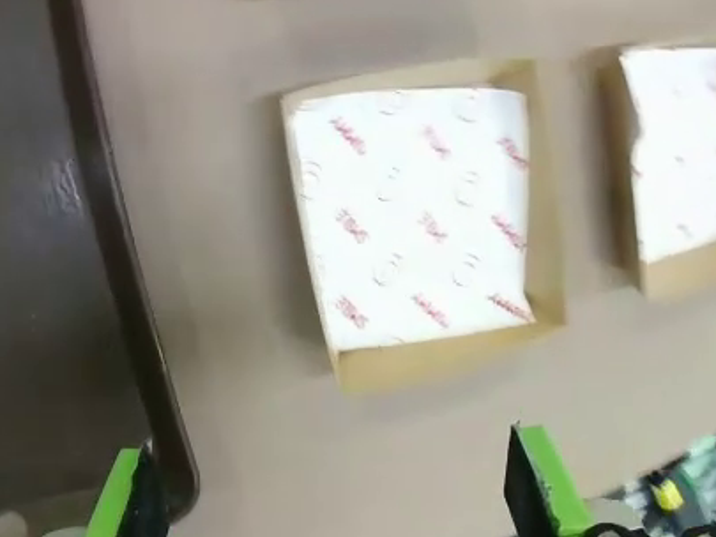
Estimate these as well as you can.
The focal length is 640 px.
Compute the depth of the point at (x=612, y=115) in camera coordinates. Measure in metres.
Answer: 0.352 m
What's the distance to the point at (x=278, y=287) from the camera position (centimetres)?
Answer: 31.5 cm
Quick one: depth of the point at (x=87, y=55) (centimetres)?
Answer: 26.1 cm
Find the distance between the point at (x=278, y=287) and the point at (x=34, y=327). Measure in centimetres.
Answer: 12.3 cm
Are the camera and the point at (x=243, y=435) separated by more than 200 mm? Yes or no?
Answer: yes
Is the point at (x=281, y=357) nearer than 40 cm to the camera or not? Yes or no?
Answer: yes
